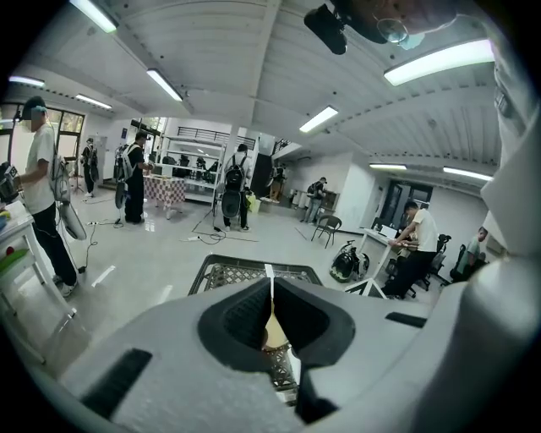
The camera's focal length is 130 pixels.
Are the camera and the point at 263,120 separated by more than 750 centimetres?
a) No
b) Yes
a
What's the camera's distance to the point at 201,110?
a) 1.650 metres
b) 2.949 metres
b
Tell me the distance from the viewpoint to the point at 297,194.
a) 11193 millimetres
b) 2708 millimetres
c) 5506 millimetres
c
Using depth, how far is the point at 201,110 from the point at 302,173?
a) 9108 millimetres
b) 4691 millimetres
b
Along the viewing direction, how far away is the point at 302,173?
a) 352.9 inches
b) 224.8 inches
b
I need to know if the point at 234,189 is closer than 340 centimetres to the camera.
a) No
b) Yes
b
